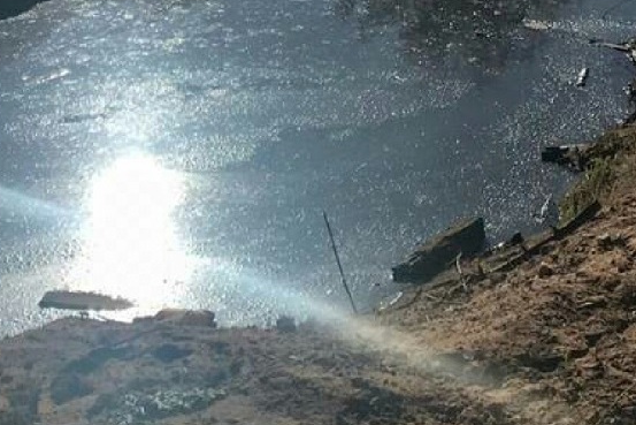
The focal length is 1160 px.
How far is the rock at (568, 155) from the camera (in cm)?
741.0
